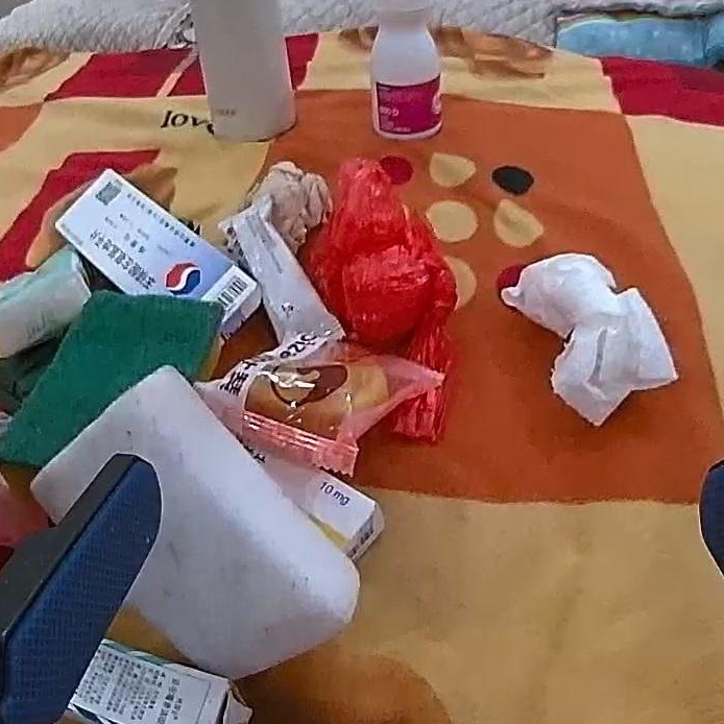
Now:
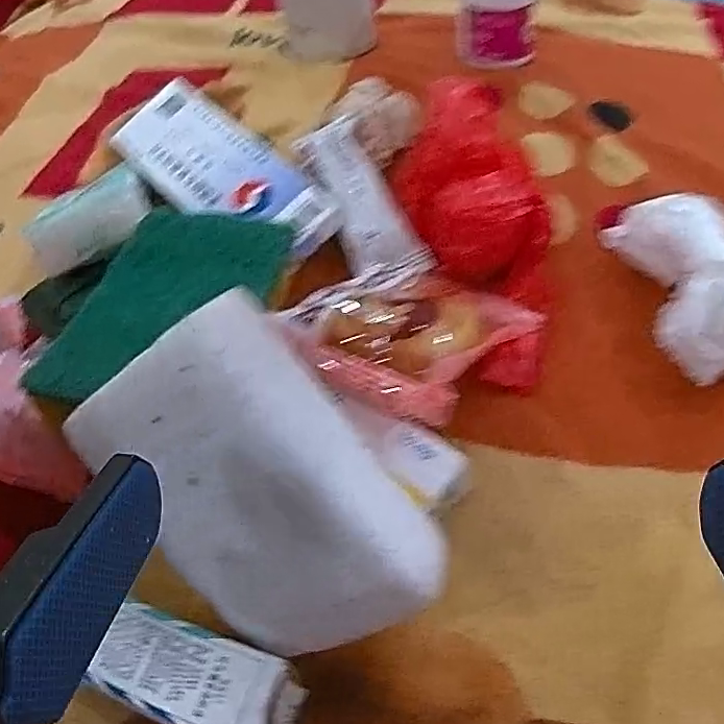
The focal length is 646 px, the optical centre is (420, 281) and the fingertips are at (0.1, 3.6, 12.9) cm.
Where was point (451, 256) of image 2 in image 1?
[359, 324]
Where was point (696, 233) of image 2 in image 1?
[581, 289]
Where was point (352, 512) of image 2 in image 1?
[277, 552]
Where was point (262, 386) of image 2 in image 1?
[196, 446]
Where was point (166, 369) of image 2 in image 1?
[114, 434]
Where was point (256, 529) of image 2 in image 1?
[196, 569]
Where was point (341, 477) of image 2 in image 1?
[267, 521]
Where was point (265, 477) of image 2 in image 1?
[202, 524]
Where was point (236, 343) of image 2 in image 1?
[173, 410]
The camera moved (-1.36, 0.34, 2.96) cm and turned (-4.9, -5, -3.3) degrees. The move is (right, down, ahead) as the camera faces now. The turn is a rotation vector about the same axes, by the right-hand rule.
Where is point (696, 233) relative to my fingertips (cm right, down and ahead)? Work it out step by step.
Match in image 1: (581, 289)
Lens distortion: too large to triangulate
Depth ≈ 22.7 cm
Right of the camera ≈ 10.4 cm
Down from the camera ≈ -1.8 cm
Offset = (right, down, depth) - fingertips = (10.4, -1.8, 22.7) - (0.1, 3.6, 12.9) = (10.3, -5.4, 9.8) cm
Between the fingers? no
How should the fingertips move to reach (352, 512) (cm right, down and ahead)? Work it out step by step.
Match in image 1: (277, 552)
Lens distortion: too large to triangulate
Depth ≈ 13.4 cm
Right of the camera ≈ -1.5 cm
Down from the camera ≈ 5.0 cm
Offset = (right, down, depth) - fingertips = (-1.5, 5.0, 13.4) - (0.1, 3.6, 12.9) = (-1.6, 1.4, 0.5) cm
Between the fingers? maybe
